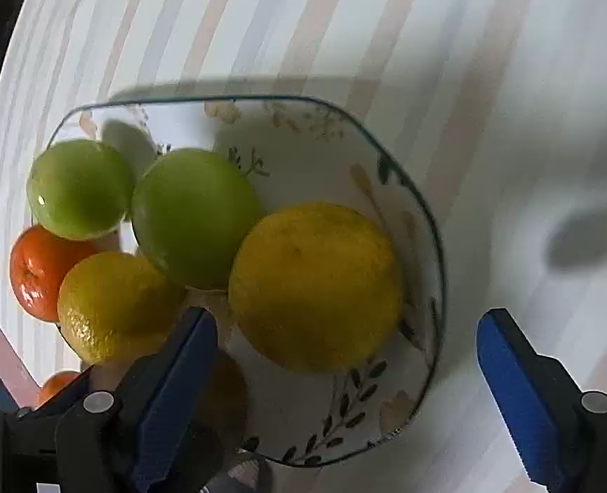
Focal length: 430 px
Operator: Find the depth of the surface at x=27, y=285. In centimetres, please.
Robot: 22.5 cm
Operator: i need the depth for the surface at x=369, y=378
In centimetres, please.
Robot: 17.2 cm
Operator: Is the surface at x=31, y=74 nearer than 50 cm to the camera or not? (Y/N)
Robot: Y
Operator: Based on this photo, what's the distance between the surface at x=587, y=15 and the surface at x=179, y=383? In centimetres, please.
Robot: 18.2 cm
